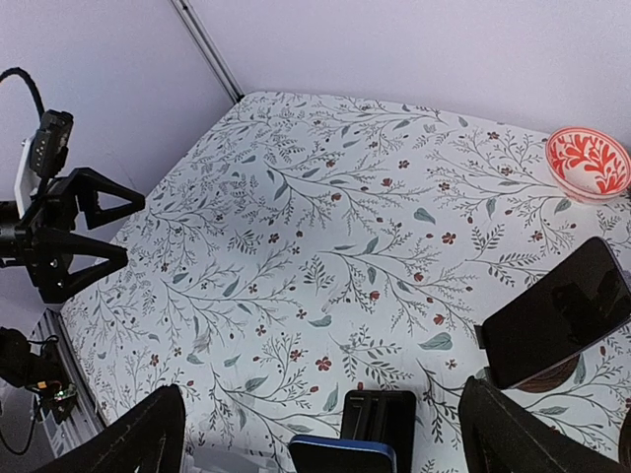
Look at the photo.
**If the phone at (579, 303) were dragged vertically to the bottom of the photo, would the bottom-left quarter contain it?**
No.

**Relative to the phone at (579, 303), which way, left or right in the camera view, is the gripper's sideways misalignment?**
Left.

